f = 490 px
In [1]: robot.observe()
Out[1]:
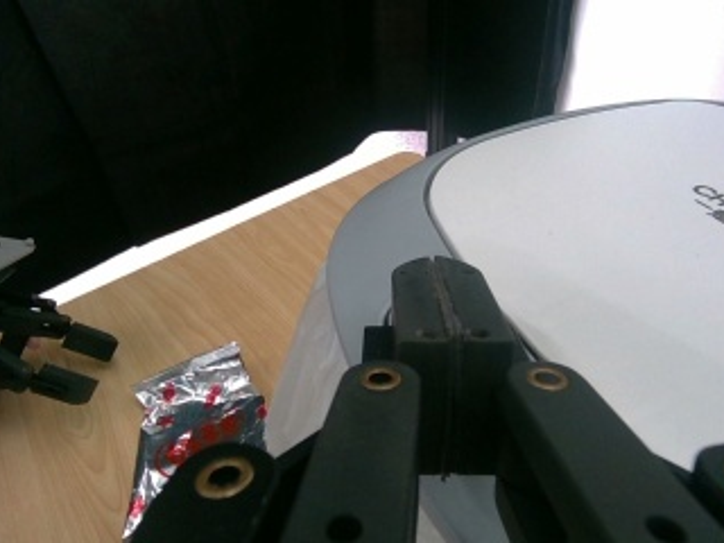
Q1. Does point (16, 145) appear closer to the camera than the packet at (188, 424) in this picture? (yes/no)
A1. no

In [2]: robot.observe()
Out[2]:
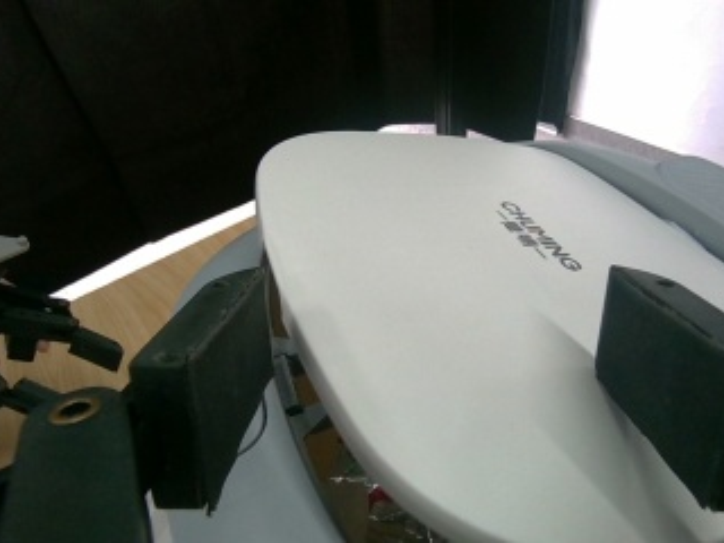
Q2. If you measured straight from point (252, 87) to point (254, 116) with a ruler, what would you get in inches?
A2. 3.1 in

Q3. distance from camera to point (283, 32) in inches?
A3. 51.6 in

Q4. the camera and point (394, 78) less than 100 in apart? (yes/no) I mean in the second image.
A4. yes

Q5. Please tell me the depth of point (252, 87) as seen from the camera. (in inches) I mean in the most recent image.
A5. 52.7 in

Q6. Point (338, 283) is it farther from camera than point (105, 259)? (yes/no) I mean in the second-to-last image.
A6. no

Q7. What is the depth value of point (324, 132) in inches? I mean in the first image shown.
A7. 60.7 in

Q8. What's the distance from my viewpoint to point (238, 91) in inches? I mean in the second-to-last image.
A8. 51.1 in

